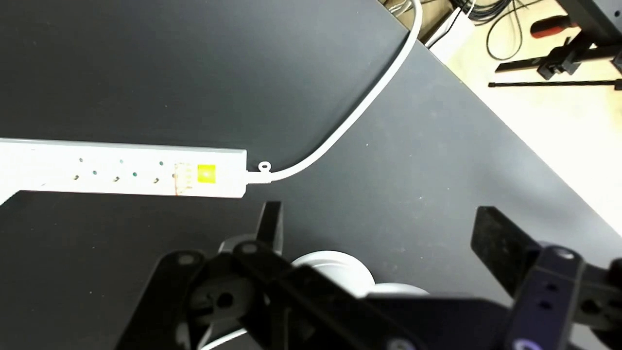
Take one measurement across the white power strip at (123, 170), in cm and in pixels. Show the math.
Physical size ≈ 5.4 cm
Opposite edges: (123, 144), (123, 193)
Apparent size = 193 - 144 = 49 px
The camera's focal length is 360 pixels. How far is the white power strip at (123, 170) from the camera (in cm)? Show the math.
Distance from the camera = focal length * physical size / apparent size = 360 * 5.4 / 49 = 39.7 cm
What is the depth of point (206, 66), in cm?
39.8
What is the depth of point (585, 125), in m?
1.326
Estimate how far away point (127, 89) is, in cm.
39.6
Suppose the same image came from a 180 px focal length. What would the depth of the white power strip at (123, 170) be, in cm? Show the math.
Distance from the camera = focal length * physical size / apparent size = 180 * 5.4 / 49 = 19.8 cm
